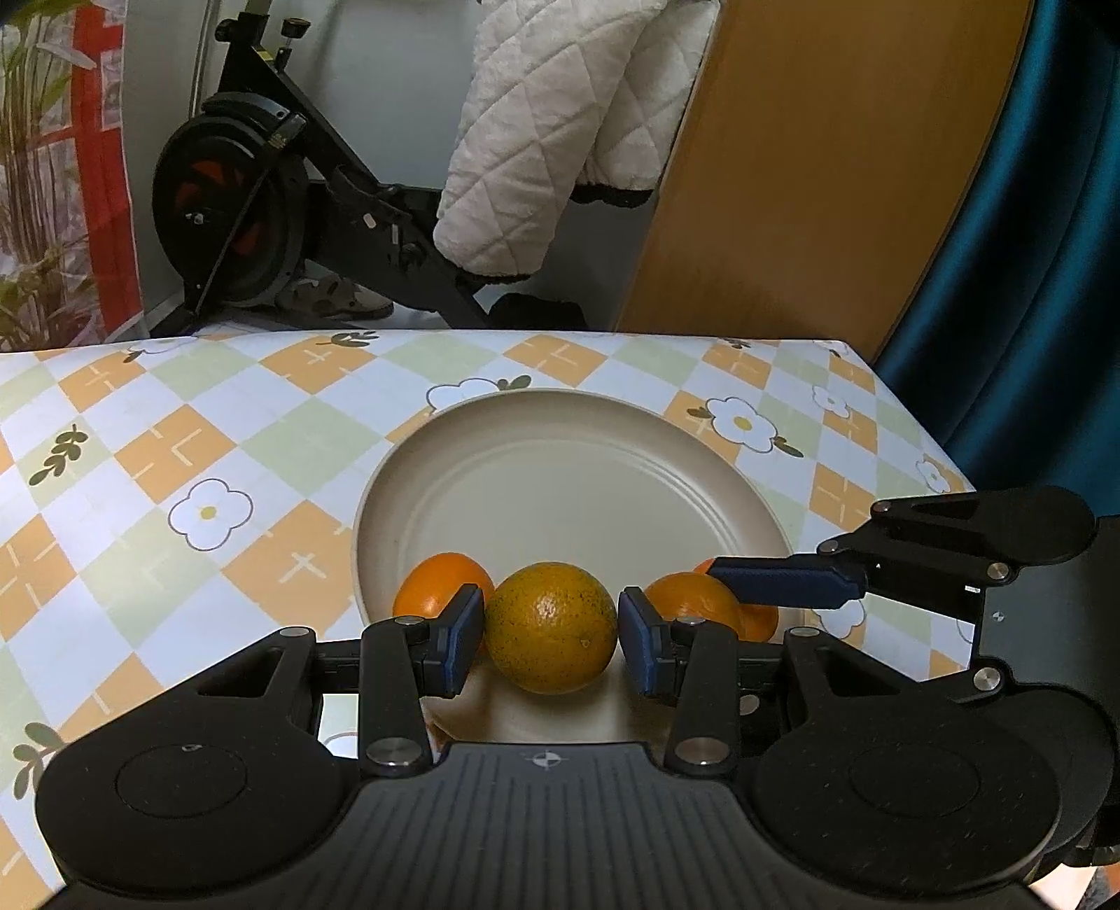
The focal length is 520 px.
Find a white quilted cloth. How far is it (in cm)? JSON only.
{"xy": [554, 64], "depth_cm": 47.7}
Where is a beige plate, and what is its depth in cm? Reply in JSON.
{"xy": [511, 481], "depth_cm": 25.2}
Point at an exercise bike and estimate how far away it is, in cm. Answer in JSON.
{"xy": [239, 210], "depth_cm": 82.7}
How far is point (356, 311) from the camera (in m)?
1.169
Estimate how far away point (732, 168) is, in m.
0.434
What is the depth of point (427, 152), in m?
0.996
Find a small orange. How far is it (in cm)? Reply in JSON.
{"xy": [437, 579], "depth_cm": 16.4}
